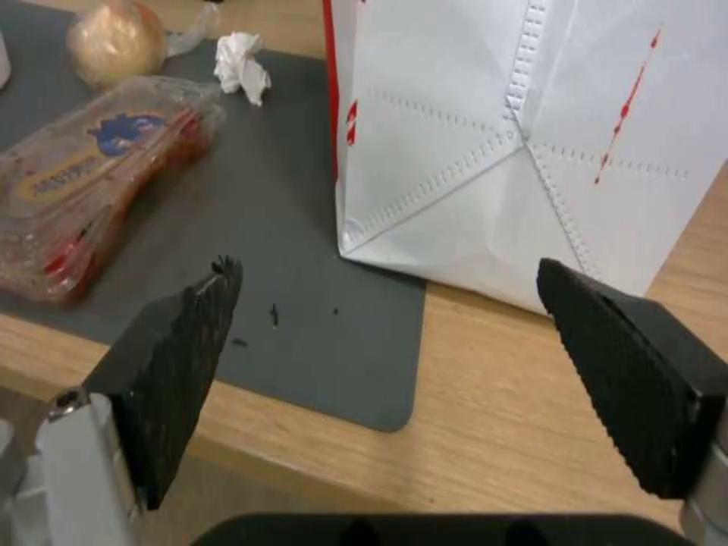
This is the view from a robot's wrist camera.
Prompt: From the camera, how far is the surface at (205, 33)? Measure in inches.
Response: 19.7

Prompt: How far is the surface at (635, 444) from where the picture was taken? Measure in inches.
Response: 3.3

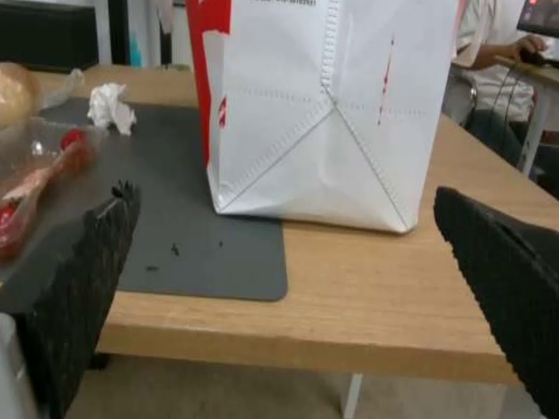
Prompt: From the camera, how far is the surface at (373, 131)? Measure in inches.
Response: 12.7

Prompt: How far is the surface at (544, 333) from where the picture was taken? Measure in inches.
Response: 3.2

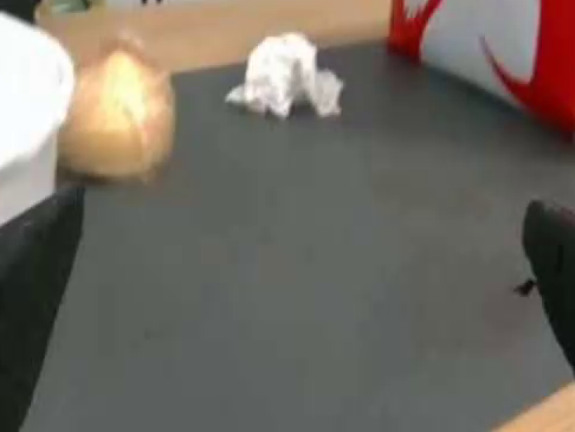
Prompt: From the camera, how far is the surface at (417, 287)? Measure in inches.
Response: 12.2

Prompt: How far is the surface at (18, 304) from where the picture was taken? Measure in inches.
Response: 3.8

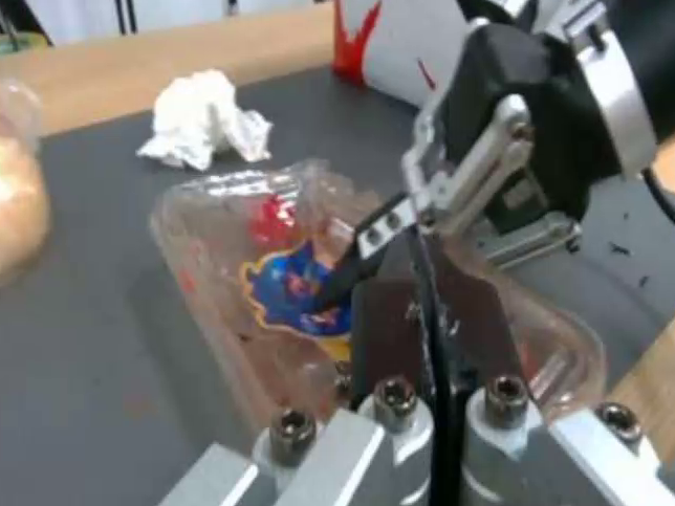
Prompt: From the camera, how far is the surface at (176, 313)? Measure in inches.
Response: 10.2

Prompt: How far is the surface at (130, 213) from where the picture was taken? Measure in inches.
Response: 13.2

